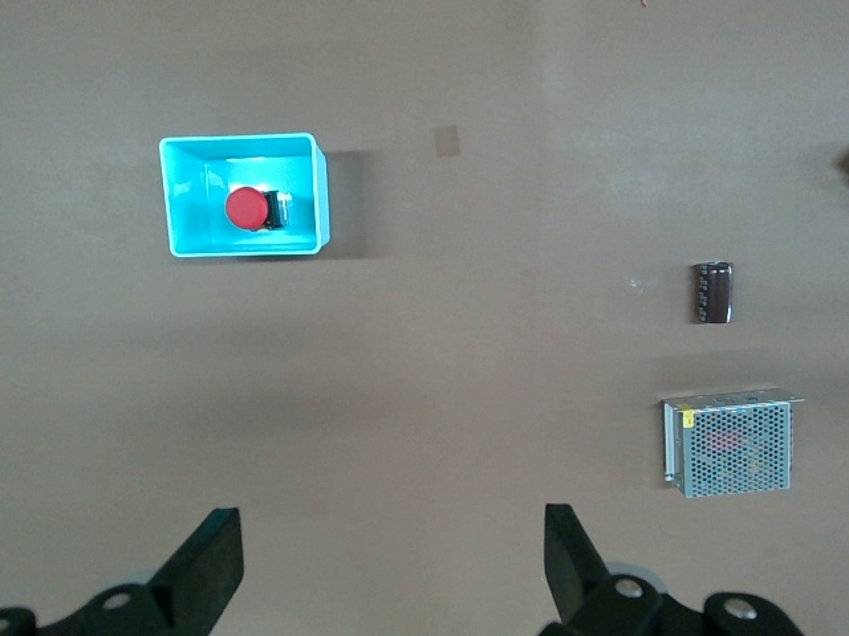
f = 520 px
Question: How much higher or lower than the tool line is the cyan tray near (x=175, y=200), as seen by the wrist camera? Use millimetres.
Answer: A correction of 151 millimetres up.

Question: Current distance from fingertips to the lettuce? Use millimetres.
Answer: I can't find the lettuce in this picture.

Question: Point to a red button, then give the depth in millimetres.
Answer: (x=246, y=210), 468 millimetres

